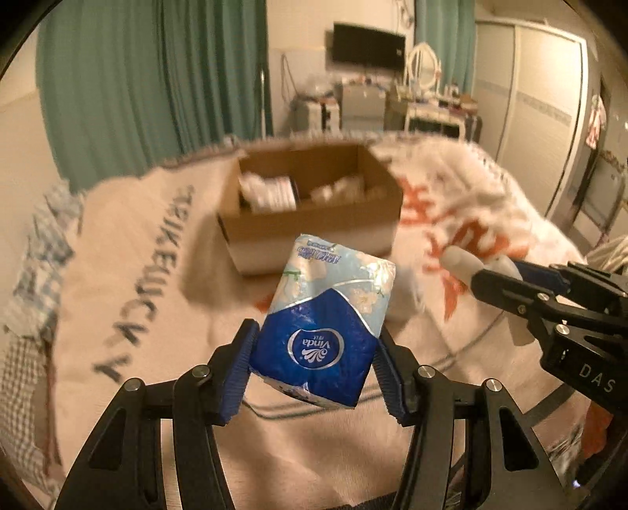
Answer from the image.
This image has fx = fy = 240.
| the point at (446, 101) distance from the open cardboard box located at (314, 227) | 247.0 cm |
| the point at (310, 273) distance from the point at (364, 428) | 17.7 cm |
| the point at (387, 371) distance from the point at (128, 131) | 162.4 cm |
| the point at (322, 82) distance from the point at (318, 210) | 195.0 cm |
| camera depth of the open cardboard box located at (314, 227) | 26.5 cm |
| depth margin the point at (322, 82) over the point at (364, 428) | 138.8 cm |
| the point at (318, 210) distance to camera | 25.0 cm |
| the point at (310, 273) camera depth | 11.0 cm |
